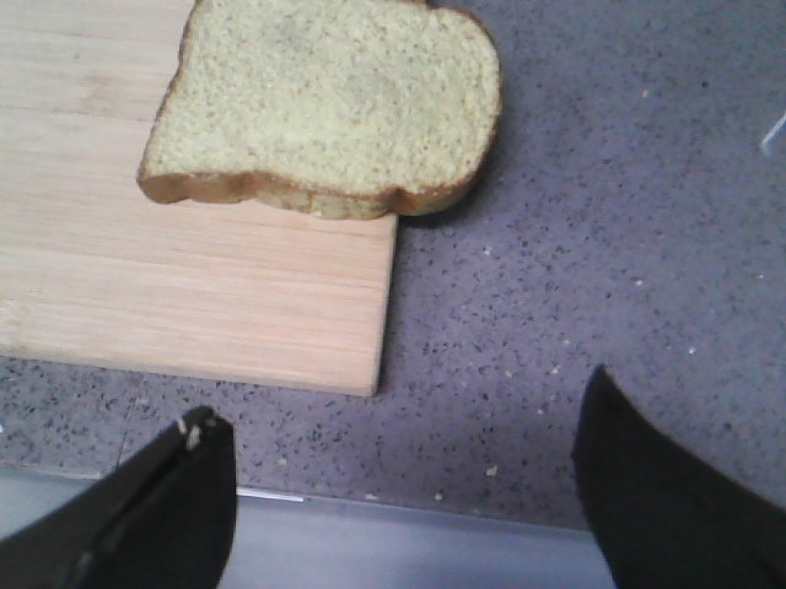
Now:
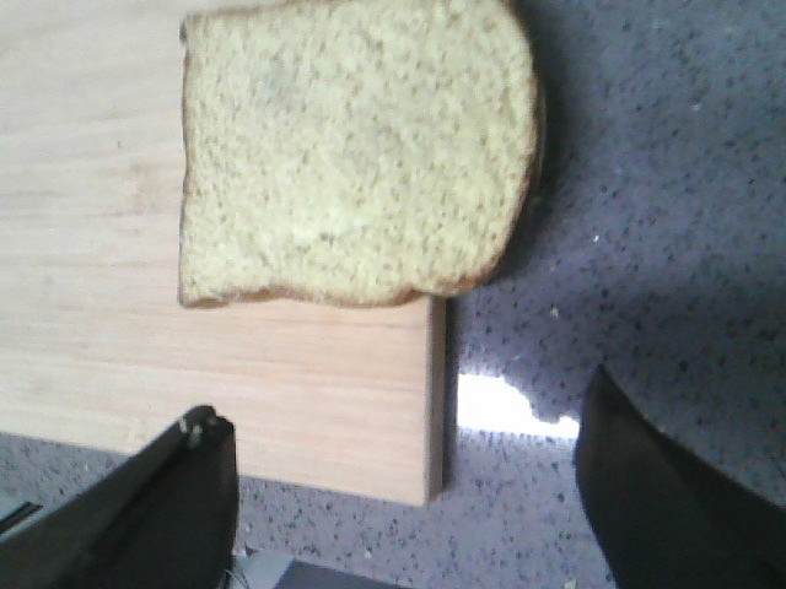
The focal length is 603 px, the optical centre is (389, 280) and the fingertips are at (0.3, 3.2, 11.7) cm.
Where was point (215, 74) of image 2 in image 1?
[226, 14]
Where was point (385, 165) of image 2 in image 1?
[381, 100]
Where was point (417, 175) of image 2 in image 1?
[409, 112]
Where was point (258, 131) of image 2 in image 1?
[262, 59]
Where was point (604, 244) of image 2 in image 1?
[524, 211]
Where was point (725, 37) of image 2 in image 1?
[599, 103]
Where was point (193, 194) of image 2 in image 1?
[179, 91]
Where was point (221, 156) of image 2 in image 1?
[218, 69]
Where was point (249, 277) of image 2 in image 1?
[231, 162]
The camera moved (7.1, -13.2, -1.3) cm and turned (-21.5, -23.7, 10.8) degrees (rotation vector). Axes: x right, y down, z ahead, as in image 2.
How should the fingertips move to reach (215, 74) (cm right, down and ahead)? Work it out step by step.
Same point in image 1: (226, 14)
Lens distortion: small
With the camera's turn undone = (226, 14) rotated by (21.5, 23.7, -10.8) degrees = (390, -282)
Shift in y = -282 − 74 = -356 px
Pixels from centre = -282 − 280 = -562 px
Depth = (focal length × move down − pixels from centre × move ahead) ÷ shift = (603 × (-13.2) − (-562) × (-1.3)) ÷ (-356) = (-7959.6 − 730.6) ÷ (-356) = -8690.2 ÷ (-356) = 24.4 cm
Right of the camera = (x − centre x) × depth ÷ focal length = (215 − 389) × 24.4 ÷ 603 = -7.0 cm
Down from the camera = (y − centre y) × depth ÷ focal length = (74 − 280) × 24.4 ÷ 603 = -8.3 cm
From the fingertips = (right, down, depth) − fingertips = (-7.0, -8.3, 24.4) − (0.3, 3.2, 11.7) = (-7.3, -11.5, 12.7) cm
Between the fingers? no
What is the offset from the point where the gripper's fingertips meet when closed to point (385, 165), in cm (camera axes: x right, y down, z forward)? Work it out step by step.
Same point in image 1: (381, 100)
Lens distortion: small
With the camera's turn undone = (381, 100) rotated by (21.5, 23.7, -10.8) degrees = (602, -246)
Shift in y = -246 − 165 = -411 px
Pixels from centre = -246 − 280 = -526 px
Depth = (focal length × move down − pixels from centre × move ahead) ÷ shift = (603 × (-13.2) − (-526) × (-1.3)) ÷ (-411) = (-7959.6 − 683.8) ÷ (-411) = -8643.4 ÷ (-411) = 21.0 cm
Right of the camera = (x − centre x) × depth ÷ focal length = (385 − 389) × 21.0 ÷ 603 = -0.1 cm
Down from the camera = (y − centre y) × depth ÷ focal length = (165 − 280) × 21.0 ÷ 603 = -4.0 cm
From the fingertips = (right, down, depth) − fingertips = (-0.1, -4.0, 21.0) − (0.3, 3.2, 11.7) = (-0.4, -7.2, 9.3) cm
Between the fingers? no
